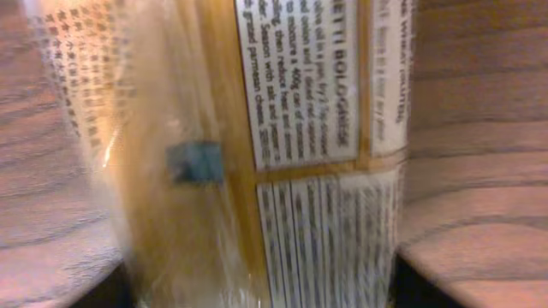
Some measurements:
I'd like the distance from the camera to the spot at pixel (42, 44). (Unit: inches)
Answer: 3.0 inches.
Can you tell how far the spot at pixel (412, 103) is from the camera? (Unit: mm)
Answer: 78 millimeters.
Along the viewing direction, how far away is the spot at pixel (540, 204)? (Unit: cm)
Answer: 8.8 centimeters.
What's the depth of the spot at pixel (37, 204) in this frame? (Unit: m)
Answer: 0.094 meters.
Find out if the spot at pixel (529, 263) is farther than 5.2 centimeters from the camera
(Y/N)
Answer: Y.
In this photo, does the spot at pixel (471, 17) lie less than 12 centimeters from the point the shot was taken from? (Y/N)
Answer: Y.
